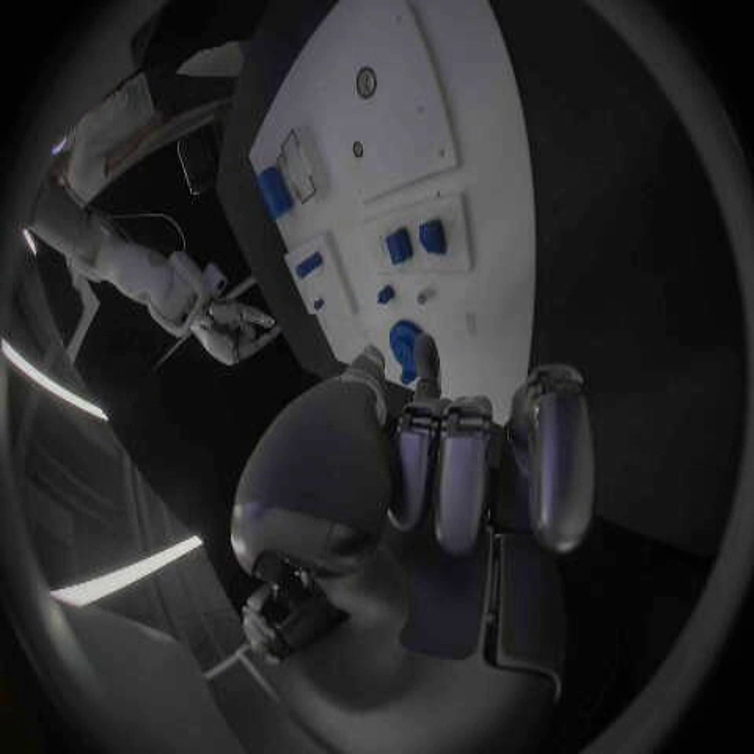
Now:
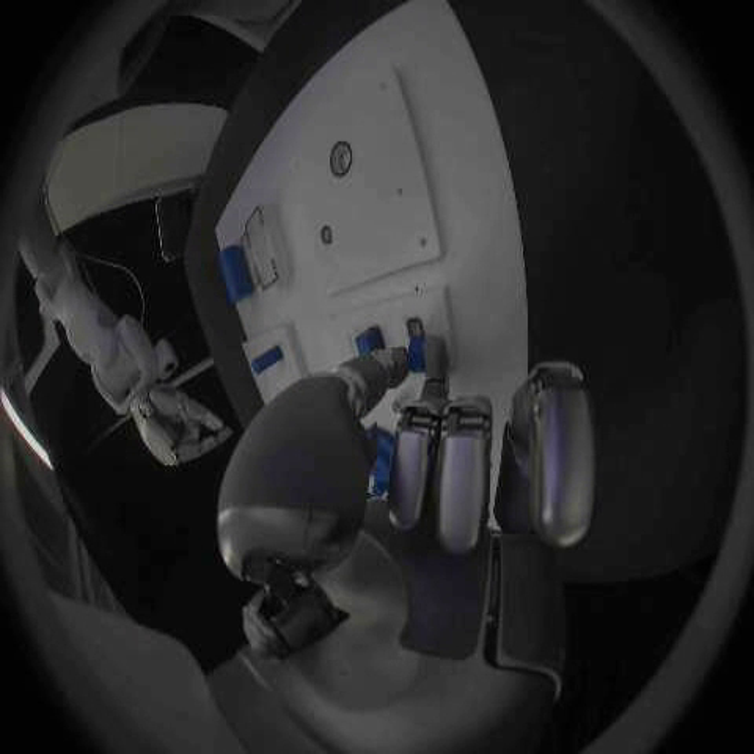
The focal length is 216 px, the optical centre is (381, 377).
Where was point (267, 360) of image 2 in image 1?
[308, 266]
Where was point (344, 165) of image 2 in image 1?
[370, 88]
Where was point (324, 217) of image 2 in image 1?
[354, 134]
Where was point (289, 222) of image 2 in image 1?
[322, 141]
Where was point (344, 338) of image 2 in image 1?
[377, 242]
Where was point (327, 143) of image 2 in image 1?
[352, 69]
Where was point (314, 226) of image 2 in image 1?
[346, 143]
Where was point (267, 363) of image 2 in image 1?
[308, 269]
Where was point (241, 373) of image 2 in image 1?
[283, 281]
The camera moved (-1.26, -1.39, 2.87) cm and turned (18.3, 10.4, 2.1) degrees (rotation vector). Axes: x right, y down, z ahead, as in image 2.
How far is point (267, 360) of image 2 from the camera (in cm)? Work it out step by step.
Match in image 1: (308, 266)
Lens distortion: too large to triangulate
Depth ≈ 22.8 cm
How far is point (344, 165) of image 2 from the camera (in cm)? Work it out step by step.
Match in image 1: (370, 88)
Lens distortion: too large to triangulate
Depth ≈ 12.7 cm
